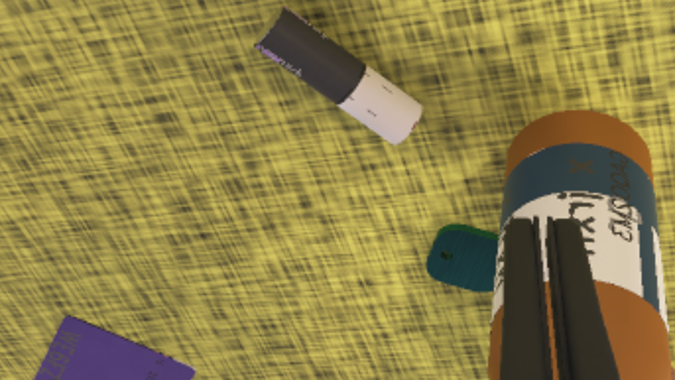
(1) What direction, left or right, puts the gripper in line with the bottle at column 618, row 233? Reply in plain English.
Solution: The bottle at column 618, row 233 lies to the gripper's right.
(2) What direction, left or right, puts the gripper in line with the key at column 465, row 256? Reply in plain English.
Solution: The key at column 465, row 256 lies to the gripper's left.
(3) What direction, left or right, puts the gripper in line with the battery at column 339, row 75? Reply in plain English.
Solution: The battery at column 339, row 75 lies to the gripper's left.
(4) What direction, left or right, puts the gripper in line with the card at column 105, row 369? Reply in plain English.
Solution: The card at column 105, row 369 lies to the gripper's left.
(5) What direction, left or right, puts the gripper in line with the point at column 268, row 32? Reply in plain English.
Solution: The point at column 268, row 32 lies to the gripper's left.
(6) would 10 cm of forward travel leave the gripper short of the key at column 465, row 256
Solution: Yes
